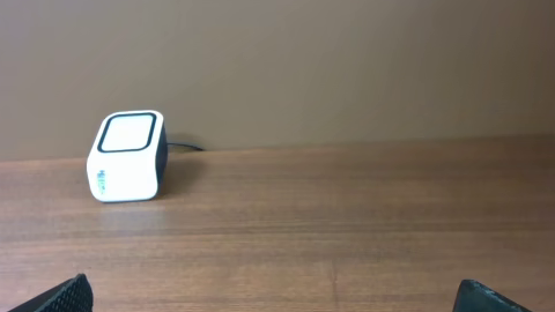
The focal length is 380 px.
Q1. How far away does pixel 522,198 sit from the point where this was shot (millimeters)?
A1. 478

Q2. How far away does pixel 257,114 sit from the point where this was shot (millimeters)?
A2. 624

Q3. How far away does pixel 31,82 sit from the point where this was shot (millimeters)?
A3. 582

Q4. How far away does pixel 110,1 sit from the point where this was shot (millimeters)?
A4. 538

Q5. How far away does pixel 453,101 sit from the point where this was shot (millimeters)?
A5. 628

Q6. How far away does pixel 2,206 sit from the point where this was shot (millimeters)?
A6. 498

